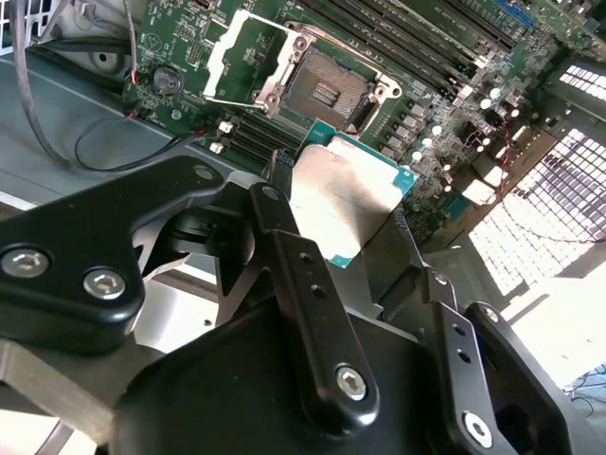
<question>Looking from the camera, how much further away is point 551,45 than the cpu at 346,204 (centimetres)? Round it. Tell me briefly.</question>
<answer>12 cm behind.</answer>
<question>Which of these two is further from the camera: point 69,38, point 356,424? Tell me briefly.</question>
<answer>Point 69,38 sits farther back.</answer>
<question>What's the distance from my viewpoint to point 131,91 (centimetres)? Round it. Tell me briefly.</question>
<answer>30 cm or so.</answer>
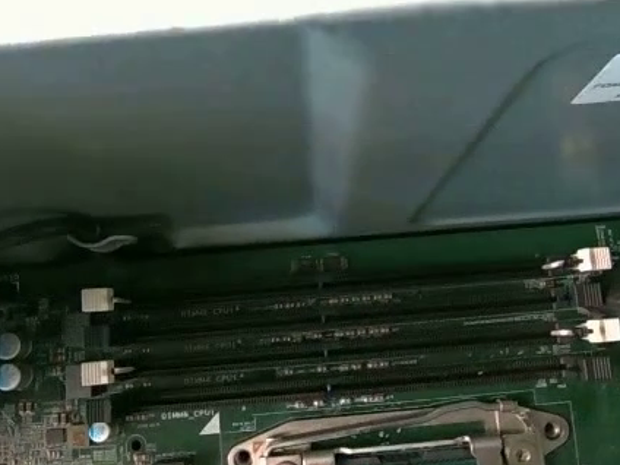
<question>Looking from the camera, how much further away is point 221,280 than the grey case wall at 297,114 (centimetres)? Round it. Tell me briefly.</question>
<answer>9 cm behind.</answer>
<question>Which of these two is further from the camera: point 313,402, point 344,212? Tell me briefly.</question>
<answer>Point 313,402 sits farther back.</answer>
<question>What's the distance from my viewpoint to point 249,445 (centimetres)? Round it. Tell me briefly.</question>
<answer>17 cm or so.</answer>
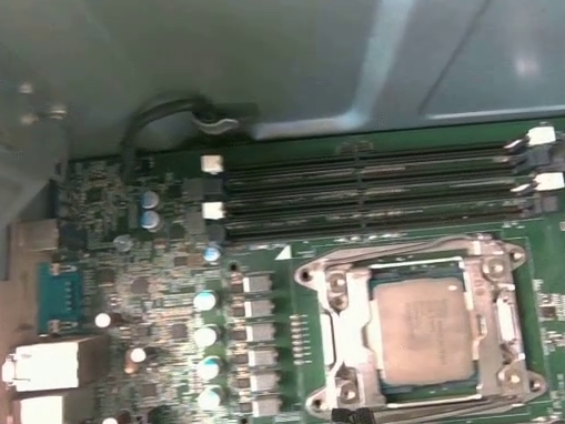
<question>Looking from the camera, how much further away is the cpu cover at 498,320 than point 456,54 (centimetres)? Round it. Tell me briefly.</question>
<answer>4 cm behind.</answer>
<question>Which of these two is further from the camera: point 457,21, point 551,98? Tell me briefly.</question>
<answer>Point 551,98 sits farther back.</answer>
<question>What's the distance from my viewpoint to point 457,370 (centimetres)? Round it. Tell me briefly.</question>
<answer>18 cm or so.</answer>
